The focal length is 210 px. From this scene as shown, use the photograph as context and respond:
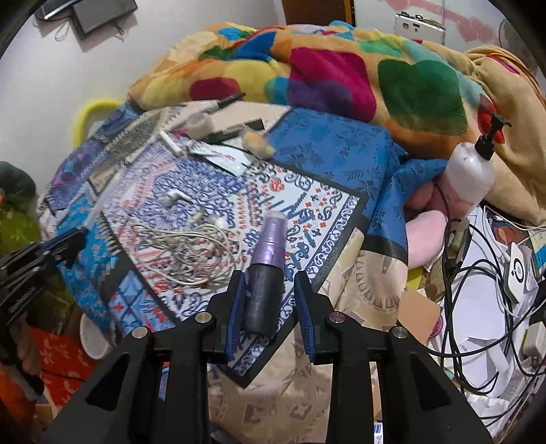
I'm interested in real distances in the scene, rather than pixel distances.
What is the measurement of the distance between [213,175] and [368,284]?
18.4 centimetres

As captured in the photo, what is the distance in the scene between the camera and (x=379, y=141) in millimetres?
194

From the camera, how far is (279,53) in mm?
298

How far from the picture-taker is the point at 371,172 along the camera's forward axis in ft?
0.576

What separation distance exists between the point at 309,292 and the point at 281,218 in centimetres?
7.1

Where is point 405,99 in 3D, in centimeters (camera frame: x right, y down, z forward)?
(19.8, -18.1, 21.1)

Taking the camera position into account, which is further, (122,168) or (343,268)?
(122,168)

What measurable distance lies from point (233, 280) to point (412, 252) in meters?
0.198

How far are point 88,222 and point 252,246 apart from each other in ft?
0.895

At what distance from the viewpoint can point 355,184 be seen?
173 mm

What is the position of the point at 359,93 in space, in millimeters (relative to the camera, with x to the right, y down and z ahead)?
(132, -188, 233)

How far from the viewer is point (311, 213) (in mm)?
168

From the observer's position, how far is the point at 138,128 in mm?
367

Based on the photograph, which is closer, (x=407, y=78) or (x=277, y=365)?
(x=277, y=365)

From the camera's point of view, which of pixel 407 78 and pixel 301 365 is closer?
pixel 301 365

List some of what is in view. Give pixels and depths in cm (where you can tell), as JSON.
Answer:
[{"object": "pump bottle", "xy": [469, 174]}, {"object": "purple-and-black bottle", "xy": [266, 270], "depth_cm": 11.7}]

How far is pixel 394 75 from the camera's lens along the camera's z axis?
0.209 meters

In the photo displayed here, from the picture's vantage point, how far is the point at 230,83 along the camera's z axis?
1.093 ft
